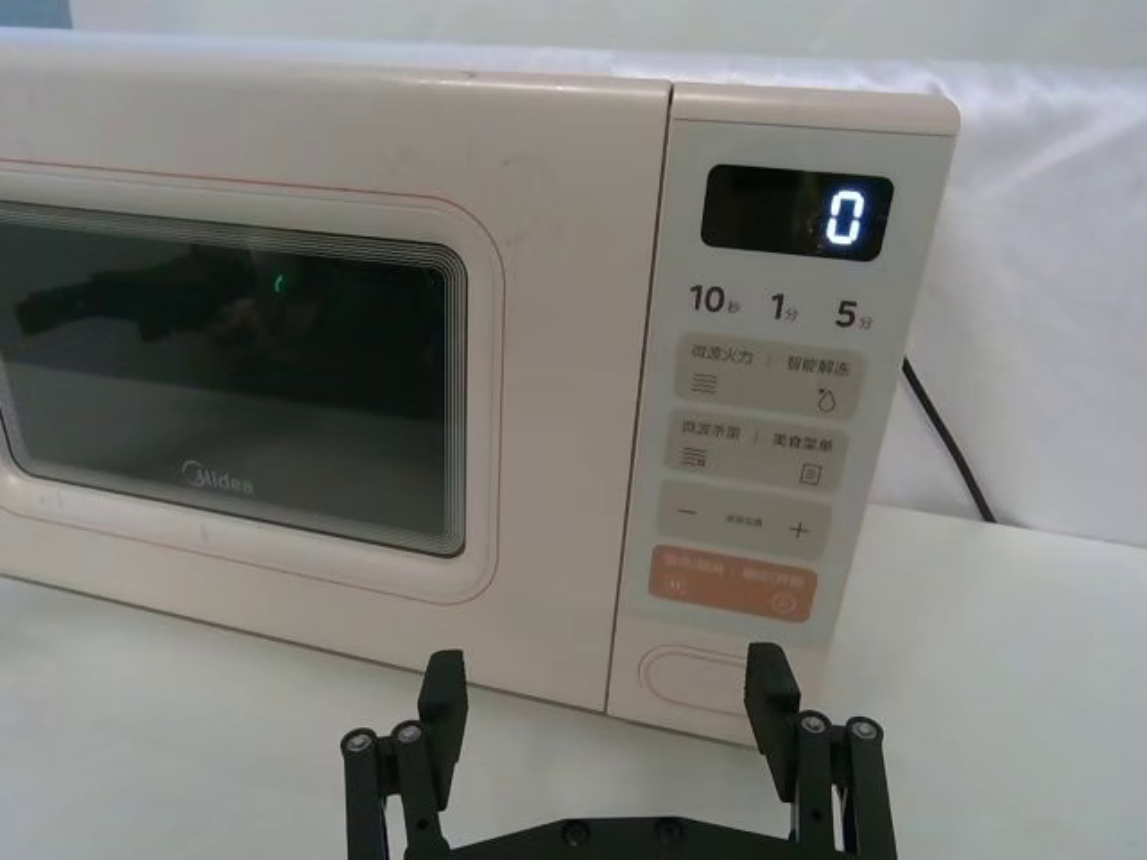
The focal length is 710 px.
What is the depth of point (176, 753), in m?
0.28
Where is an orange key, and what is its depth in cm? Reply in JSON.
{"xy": [732, 586], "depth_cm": 26.2}
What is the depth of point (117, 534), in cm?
32.4
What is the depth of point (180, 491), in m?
0.31
